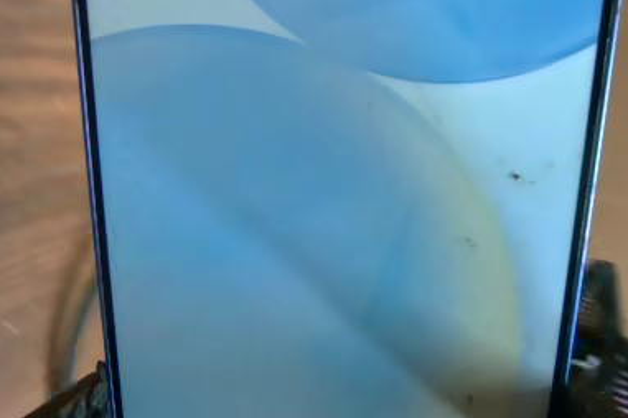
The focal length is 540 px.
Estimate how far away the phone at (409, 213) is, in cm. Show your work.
True size: about 7.5 cm
Edges: (94, 213), (589, 213)
Apparent size = 589 - 94 = 495 px
Depth = focal length * true size / apparent size = 540 * 7.5 / 495 = 8.2 cm
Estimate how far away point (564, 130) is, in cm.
7.7
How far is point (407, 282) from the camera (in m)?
0.083
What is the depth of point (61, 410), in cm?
7.5
